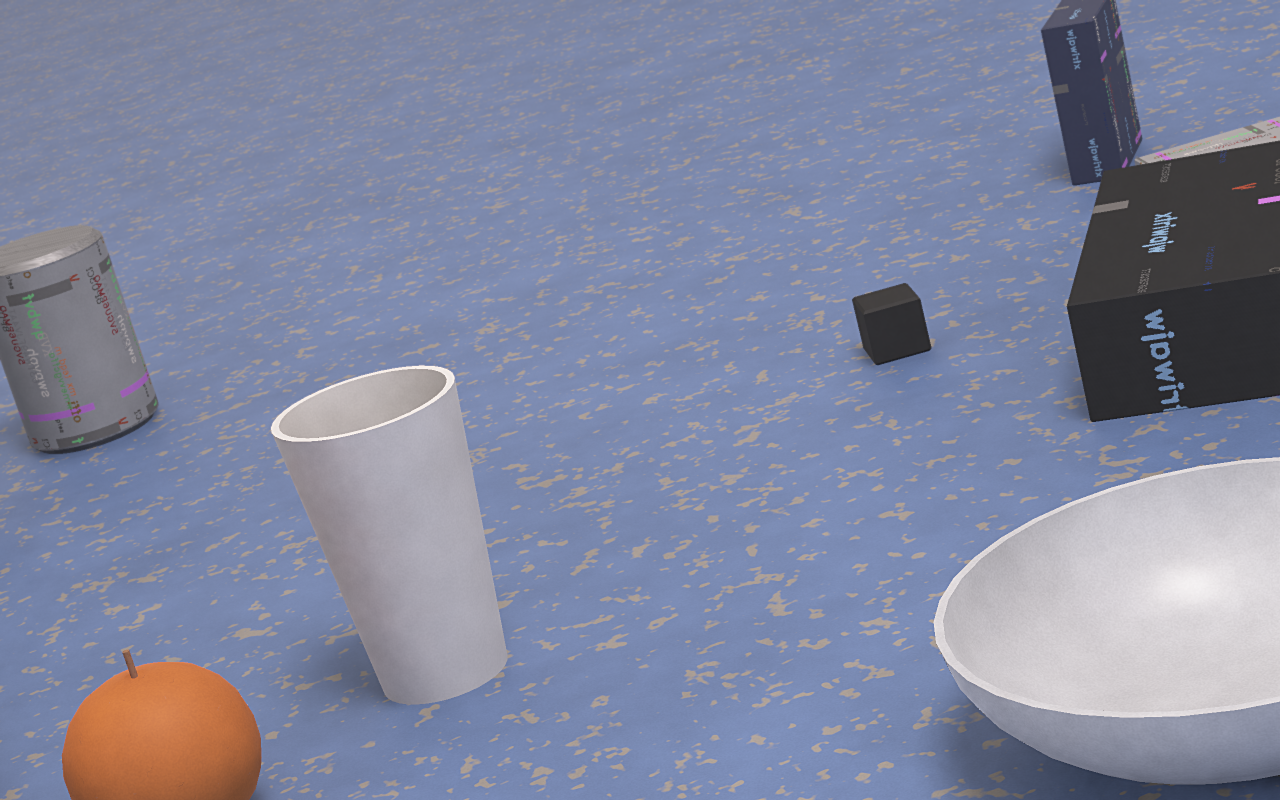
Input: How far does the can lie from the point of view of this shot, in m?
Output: 1.36 m.
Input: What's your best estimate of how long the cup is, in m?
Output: 0.13 m.
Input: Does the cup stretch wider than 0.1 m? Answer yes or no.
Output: No.
